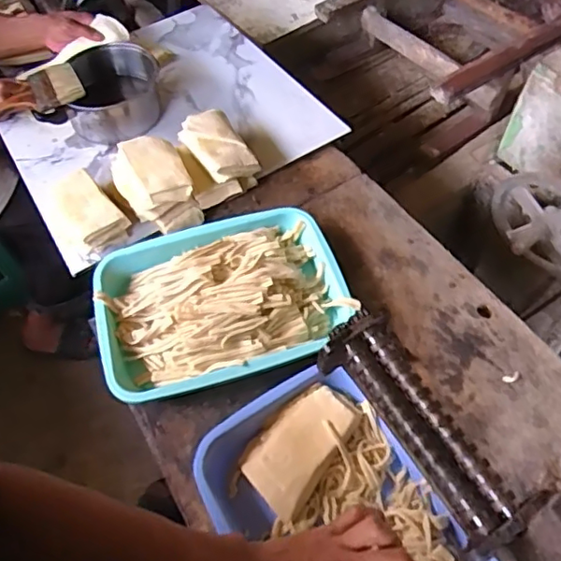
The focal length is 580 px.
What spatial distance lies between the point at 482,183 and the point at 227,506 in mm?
794

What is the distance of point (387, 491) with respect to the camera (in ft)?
2.148

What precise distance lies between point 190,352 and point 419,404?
1.076ft

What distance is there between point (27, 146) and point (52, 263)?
21.64 inches

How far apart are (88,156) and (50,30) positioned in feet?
0.914

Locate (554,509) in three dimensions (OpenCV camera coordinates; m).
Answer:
(0.281, 0.230, 0.652)

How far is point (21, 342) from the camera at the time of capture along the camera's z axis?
5.237 ft

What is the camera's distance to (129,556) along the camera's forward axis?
19.21 inches

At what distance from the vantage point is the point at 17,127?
38.05 inches

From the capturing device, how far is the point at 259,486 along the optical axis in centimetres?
65.1

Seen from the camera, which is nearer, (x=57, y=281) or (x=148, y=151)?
(x=148, y=151)

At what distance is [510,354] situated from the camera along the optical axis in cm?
74.4

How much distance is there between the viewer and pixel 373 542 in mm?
497

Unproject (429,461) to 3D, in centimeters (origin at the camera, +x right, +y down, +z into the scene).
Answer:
(10.6, 12.6, 44.3)

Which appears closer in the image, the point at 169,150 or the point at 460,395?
the point at 460,395

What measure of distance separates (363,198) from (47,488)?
58.8 cm

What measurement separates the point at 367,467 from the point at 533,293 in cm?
67.8

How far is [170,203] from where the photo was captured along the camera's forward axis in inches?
31.47

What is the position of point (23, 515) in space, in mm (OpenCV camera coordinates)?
(-195, 174, 455)

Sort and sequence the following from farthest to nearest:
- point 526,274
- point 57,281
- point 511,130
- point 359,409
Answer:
point 57,281 > point 526,274 > point 511,130 > point 359,409

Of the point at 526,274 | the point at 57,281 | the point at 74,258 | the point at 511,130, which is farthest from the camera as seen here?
the point at 57,281

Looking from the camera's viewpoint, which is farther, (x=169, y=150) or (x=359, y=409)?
(x=169, y=150)

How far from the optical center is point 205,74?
104.0 centimetres
